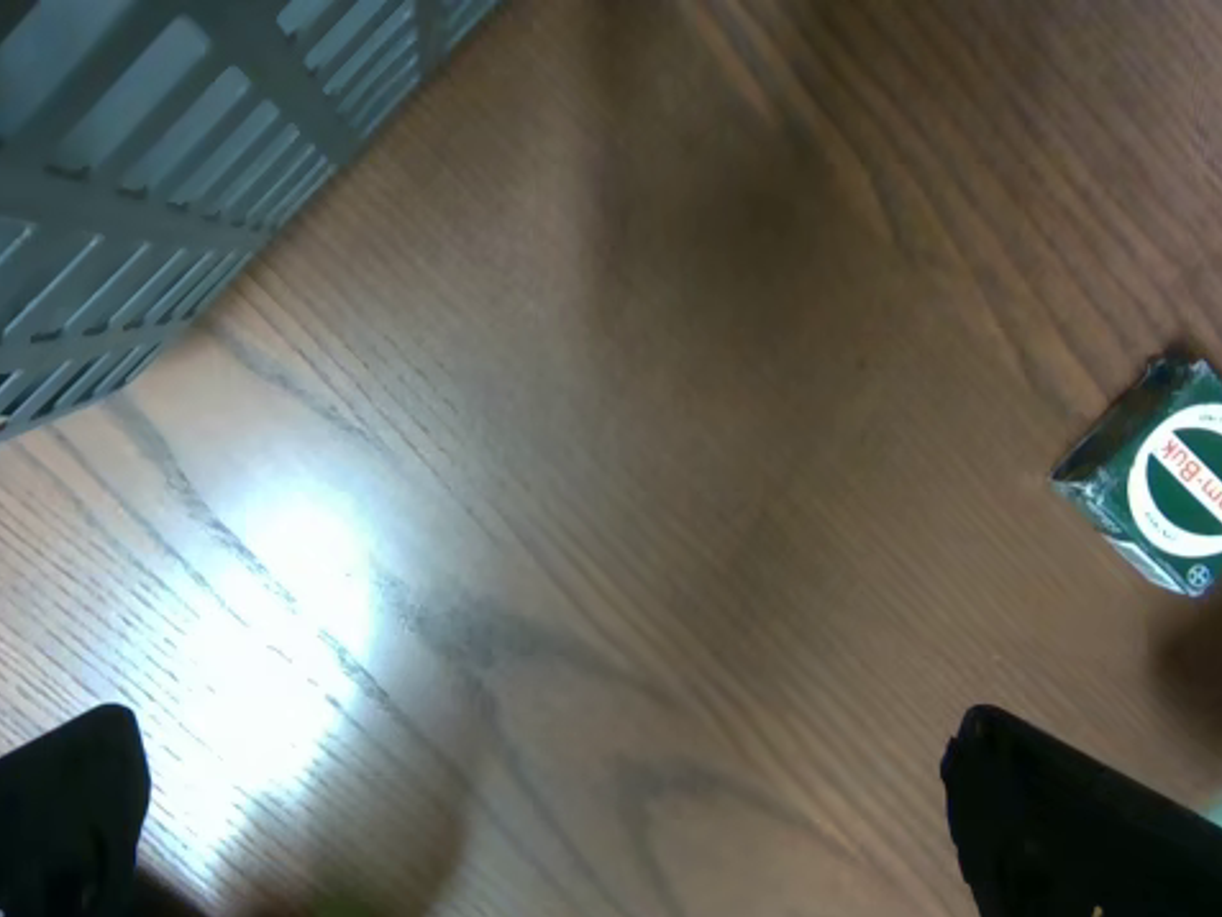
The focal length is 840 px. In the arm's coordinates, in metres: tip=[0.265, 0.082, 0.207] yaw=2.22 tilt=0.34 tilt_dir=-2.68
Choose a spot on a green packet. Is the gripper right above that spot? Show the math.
Green packet: pixel (1179, 475)
Where the gripper would land: (498, 484)
Offset right in the image ~ 0.248 m
Offset up in the image ~ 0.006 m
Image right, in the arm's axes = (cos(yaw), sin(yaw)) = (cos(2.22), sin(2.22)) = (-0.605, 0.797)
Image up, in the arm's axes = (-sin(yaw), cos(yaw)) = (-0.797, -0.605)
Move = offset right * image right + offset up * image up = 0.248 * (-0.605, 0.797) + 0.006 * (-0.797, -0.605) = (-0.155, 0.194) m
New position = tip + move = (0.265, 0.082) + (-0.155, 0.194) = (0.110, 0.276) m
Distance to move = sqrt((-0.155)**2 + 0.194**2) = 0.248 m
Lined up (within 0.02 m)? 0.248 >= 0.02, so no
